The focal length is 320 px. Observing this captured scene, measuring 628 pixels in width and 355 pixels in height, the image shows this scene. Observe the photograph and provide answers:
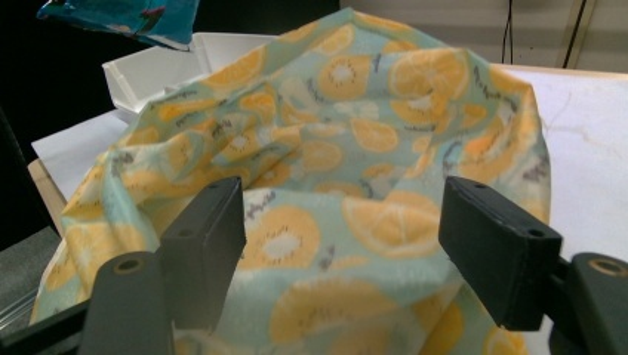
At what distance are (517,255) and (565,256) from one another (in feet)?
0.619

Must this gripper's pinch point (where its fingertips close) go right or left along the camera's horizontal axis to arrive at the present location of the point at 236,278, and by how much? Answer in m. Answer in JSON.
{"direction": "left", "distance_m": 0.037}

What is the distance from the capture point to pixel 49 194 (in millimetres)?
397

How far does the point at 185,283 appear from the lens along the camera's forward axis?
7.0 cm

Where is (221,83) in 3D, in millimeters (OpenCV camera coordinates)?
(-81, -82, 281)

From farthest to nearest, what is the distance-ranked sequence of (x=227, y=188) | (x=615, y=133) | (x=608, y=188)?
(x=615, y=133)
(x=608, y=188)
(x=227, y=188)

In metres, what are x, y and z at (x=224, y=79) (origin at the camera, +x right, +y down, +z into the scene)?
(-0.078, -0.086, 0.282)

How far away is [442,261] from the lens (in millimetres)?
122

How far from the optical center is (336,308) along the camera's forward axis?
0.382ft

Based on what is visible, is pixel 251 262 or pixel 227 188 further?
pixel 251 262

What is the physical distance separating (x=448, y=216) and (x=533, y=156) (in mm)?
85

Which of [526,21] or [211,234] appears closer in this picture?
[211,234]

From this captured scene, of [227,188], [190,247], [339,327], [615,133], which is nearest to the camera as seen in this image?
[190,247]

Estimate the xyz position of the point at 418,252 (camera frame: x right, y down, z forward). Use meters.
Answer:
(0.041, 0.030, 0.127)

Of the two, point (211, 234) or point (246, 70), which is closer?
point (211, 234)

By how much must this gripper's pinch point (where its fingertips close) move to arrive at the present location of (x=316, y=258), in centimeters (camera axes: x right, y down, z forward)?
(-0.8, 2.7, 2.1)

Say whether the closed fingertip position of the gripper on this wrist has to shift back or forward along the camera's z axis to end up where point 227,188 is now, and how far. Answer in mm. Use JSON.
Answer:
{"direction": "back", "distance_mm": 22}

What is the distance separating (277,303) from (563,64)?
1.624 meters

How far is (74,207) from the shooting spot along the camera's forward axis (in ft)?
0.703

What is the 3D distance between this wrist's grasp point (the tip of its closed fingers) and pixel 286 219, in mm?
45

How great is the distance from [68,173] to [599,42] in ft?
5.408

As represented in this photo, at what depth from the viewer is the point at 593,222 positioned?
0.732 ft

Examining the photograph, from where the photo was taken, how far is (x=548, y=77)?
15.70 inches

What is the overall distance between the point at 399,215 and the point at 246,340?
0.255 ft

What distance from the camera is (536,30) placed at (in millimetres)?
1266

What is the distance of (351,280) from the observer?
0.117 meters

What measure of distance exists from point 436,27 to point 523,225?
1670 millimetres
